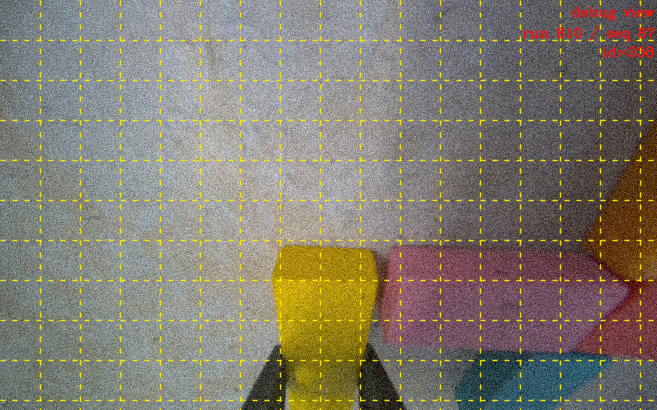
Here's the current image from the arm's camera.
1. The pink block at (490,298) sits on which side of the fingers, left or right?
right
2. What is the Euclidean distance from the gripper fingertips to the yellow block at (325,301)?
0.041 meters
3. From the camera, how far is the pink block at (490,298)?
0.063 meters
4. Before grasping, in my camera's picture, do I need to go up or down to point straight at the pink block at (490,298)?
up
